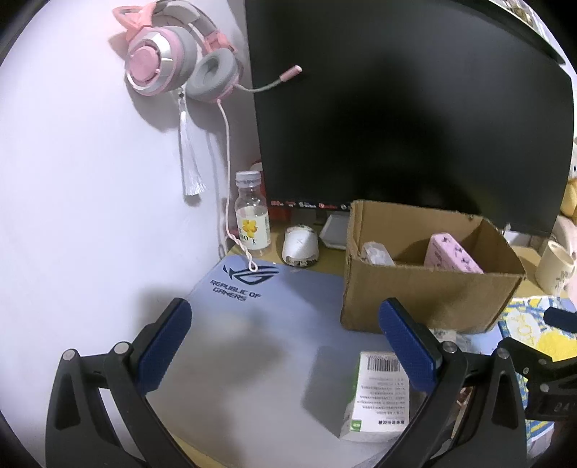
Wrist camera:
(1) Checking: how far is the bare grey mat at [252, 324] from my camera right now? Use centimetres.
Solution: Its depth is about 25.9 centimeters.
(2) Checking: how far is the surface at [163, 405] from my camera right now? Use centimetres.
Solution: Its depth is about 15.2 centimeters.
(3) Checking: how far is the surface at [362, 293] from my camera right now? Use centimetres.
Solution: Its depth is about 20.4 centimeters.
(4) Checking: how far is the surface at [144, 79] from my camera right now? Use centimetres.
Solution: Its depth is about 17.0 centimeters.
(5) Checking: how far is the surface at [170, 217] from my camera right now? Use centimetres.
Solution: Its depth is about 30.8 centimeters.
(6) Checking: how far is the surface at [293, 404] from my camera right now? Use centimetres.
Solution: Its depth is about 16.5 centimeters.
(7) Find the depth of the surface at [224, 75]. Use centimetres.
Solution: It's about 24.9 centimeters away.
